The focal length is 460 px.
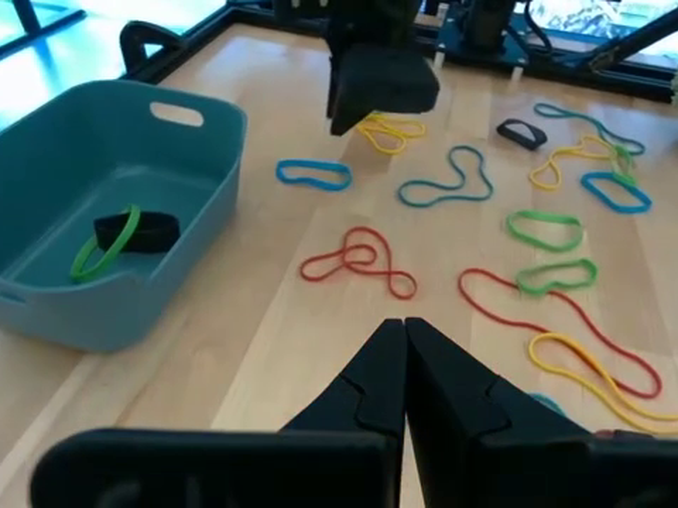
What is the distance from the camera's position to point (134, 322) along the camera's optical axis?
0.271 metres

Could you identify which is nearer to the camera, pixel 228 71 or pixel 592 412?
pixel 592 412

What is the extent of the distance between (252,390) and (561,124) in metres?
0.478

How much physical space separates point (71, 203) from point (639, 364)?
44.2cm

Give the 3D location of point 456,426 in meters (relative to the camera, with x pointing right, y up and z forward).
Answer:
(0.017, -0.025, 0.064)

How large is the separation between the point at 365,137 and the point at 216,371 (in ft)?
1.001

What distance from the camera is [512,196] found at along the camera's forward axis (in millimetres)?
436

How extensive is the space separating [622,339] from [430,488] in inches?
12.19

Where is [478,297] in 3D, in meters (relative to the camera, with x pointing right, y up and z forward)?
(0.105, -0.032, 0.343)

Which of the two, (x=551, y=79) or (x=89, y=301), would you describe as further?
(x=551, y=79)

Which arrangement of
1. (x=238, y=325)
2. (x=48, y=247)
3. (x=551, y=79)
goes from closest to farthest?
(x=238, y=325) → (x=48, y=247) → (x=551, y=79)

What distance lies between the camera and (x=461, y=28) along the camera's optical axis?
0.665 meters

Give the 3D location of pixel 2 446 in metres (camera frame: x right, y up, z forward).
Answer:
(-0.180, -0.103, 0.243)

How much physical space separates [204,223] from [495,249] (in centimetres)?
23.4

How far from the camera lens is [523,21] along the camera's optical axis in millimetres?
679

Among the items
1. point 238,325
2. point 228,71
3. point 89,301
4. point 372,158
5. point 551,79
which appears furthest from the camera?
point 551,79

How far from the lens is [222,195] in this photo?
1.109 ft

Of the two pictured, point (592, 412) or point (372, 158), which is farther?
point (372, 158)

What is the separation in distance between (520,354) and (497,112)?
1.145ft

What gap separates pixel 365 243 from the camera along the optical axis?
0.376 m

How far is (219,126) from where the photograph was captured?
1.209 ft

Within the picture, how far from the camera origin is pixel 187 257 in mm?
312

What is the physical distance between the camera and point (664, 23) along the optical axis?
0.550 meters
